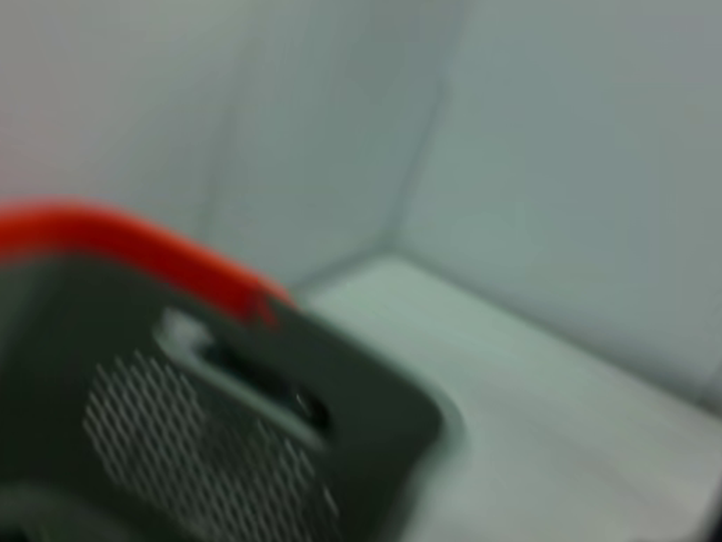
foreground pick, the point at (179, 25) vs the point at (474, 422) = point at (179, 25)
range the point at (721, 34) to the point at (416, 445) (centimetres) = 59.4
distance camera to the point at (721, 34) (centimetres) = 79.4
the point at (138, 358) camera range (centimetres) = 45.8
